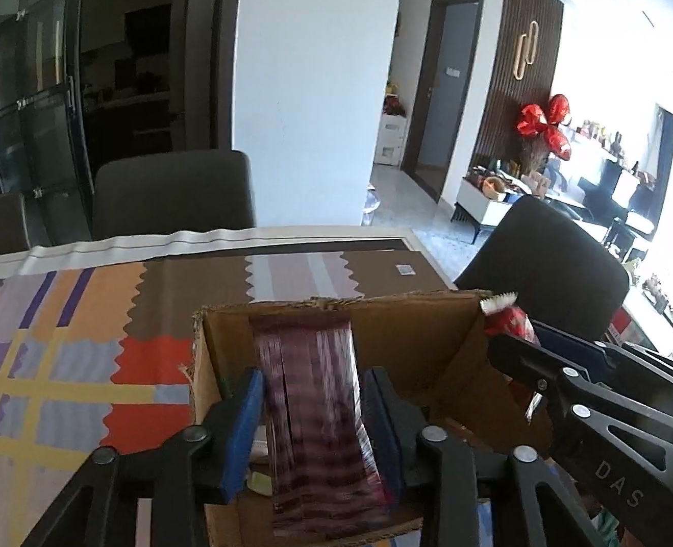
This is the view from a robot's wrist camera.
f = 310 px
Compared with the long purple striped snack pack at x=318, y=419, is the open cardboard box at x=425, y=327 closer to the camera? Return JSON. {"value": false}
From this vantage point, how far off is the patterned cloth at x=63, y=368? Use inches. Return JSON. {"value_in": 10.4}
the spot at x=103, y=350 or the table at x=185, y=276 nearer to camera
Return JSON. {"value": "spot at x=103, y=350"}
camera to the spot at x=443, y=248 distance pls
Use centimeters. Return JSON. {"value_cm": 217.6}
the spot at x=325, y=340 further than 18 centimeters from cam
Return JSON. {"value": false}
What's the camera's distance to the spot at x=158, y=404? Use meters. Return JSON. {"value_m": 0.268}
